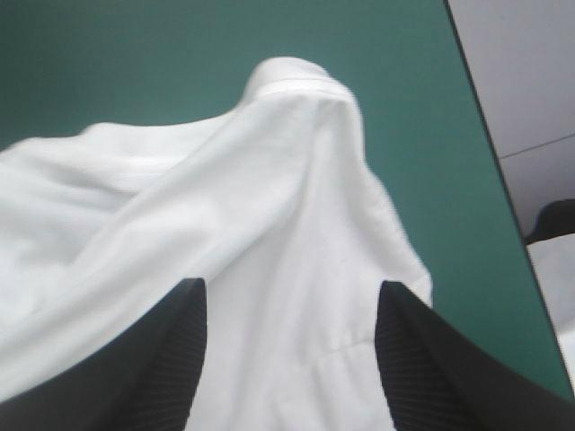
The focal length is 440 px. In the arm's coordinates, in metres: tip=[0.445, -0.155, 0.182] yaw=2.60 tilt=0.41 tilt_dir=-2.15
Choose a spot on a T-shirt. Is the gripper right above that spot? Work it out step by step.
T-shirt: pixel (270, 180)
Where the gripper would land: (284, 266)
Gap right in the image ≈ -0.008 m
Gap up in the image ≈ 0.044 m
Image right, in the arm's axes = (cos(yaw), sin(yaw)) = (cos(2.60), sin(2.60)) = (-0.857, 0.516)
Image up, in the arm's axes = (-sin(yaw), cos(yaw)) = (-0.516, -0.857)
Move = gap right × image right + gap up × image up = -0.008 × (-0.857, 0.516) + 0.044 × (-0.516, -0.857) = (-0.016, -0.042) m
New position = tip + move = (0.445, -0.155) + (-0.016, -0.042) = (0.429, -0.197) m
Length of the move = √((-0.016)² + (-0.042)²) = 0.045 m
Lined up (within 0.02 m)? 0.045 ≥ 0.02, so no
